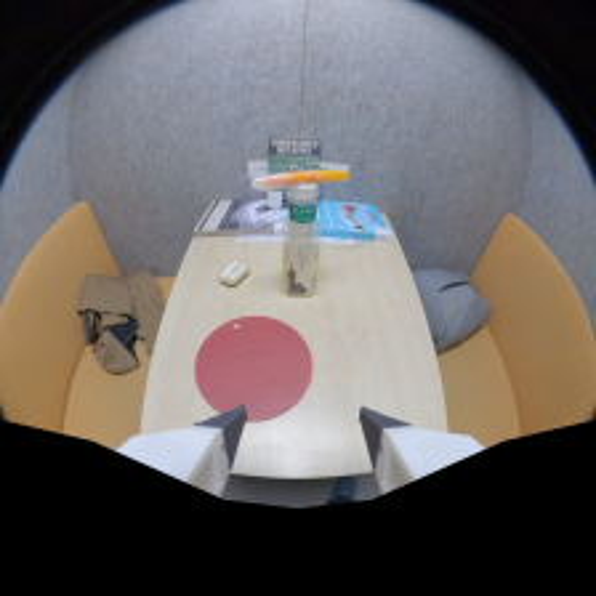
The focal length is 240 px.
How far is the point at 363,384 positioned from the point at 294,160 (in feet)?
1.867

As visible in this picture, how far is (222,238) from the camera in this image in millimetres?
560

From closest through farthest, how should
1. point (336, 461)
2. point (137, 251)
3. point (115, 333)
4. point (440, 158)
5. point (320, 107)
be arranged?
point (336, 461) < point (320, 107) < point (440, 158) < point (115, 333) < point (137, 251)

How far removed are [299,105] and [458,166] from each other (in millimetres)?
553

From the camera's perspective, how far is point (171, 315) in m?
0.387

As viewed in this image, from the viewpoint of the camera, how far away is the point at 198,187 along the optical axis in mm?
628

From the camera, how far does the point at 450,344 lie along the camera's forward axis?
25.34 inches

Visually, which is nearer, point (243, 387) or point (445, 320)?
point (243, 387)

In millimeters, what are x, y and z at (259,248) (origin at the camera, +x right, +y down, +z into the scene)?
(-90, -119, 529)

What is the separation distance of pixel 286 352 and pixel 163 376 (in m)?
0.199

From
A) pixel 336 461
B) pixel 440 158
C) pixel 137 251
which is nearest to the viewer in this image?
pixel 336 461

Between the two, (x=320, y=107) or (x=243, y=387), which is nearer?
(x=243, y=387)

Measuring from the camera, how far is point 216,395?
0.293 m

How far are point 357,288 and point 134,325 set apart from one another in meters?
0.708

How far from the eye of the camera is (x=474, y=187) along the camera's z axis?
58.2cm

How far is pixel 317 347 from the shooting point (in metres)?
0.359

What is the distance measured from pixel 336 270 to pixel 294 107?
0.464 meters

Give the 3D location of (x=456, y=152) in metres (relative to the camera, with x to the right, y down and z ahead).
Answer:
(0.521, -0.484, 0.503)

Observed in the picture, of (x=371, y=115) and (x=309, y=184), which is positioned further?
(x=371, y=115)

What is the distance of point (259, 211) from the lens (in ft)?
2.008

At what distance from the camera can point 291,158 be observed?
552 mm

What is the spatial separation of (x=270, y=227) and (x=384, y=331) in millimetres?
364

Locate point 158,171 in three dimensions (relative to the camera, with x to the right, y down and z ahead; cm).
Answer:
(-45.4, -41.7, 56.5)
